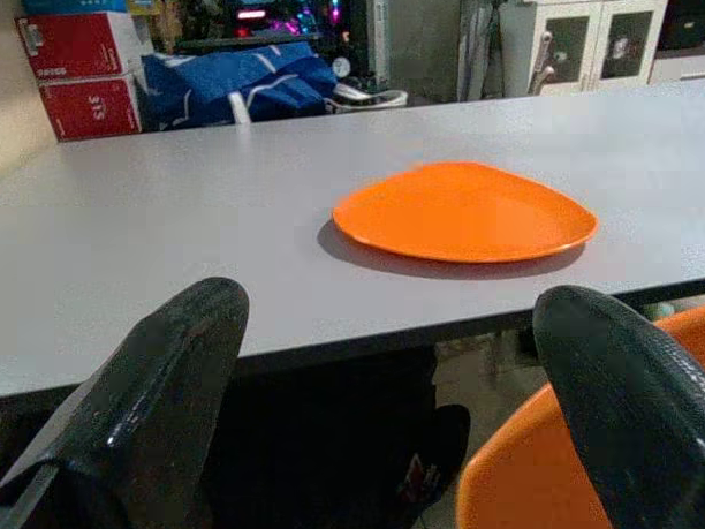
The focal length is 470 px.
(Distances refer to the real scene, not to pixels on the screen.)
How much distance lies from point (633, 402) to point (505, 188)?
1.412ft

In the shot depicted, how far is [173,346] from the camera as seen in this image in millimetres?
69

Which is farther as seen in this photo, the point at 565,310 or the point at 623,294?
the point at 623,294

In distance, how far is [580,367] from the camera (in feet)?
0.267

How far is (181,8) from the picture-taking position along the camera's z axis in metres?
1.288

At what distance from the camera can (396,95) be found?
3.275 feet

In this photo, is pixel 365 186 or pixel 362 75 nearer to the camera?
pixel 365 186

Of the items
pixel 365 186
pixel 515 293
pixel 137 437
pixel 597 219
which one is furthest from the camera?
pixel 365 186

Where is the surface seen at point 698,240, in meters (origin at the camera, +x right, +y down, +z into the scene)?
(0.276, -0.019, 0.369)

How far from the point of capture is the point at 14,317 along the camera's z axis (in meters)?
0.337

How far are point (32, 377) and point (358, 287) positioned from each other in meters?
0.212

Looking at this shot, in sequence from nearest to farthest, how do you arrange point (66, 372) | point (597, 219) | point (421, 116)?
point (66, 372) → point (597, 219) → point (421, 116)

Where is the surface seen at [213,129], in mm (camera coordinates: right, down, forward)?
(-246, -239, 829)

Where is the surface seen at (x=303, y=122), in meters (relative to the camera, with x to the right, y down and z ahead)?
(-0.087, -0.251, 0.830)

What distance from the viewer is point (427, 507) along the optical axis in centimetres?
87.9

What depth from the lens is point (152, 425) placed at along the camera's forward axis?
62mm

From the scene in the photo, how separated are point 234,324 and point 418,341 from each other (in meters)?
0.223

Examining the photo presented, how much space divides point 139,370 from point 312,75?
0.965 metres

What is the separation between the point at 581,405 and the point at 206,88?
35.21 inches

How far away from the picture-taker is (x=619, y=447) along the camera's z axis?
70mm

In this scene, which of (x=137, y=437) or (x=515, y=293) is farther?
(x=515, y=293)

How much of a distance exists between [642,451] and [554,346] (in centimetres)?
2.8

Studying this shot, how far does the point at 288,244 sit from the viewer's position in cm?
40.8
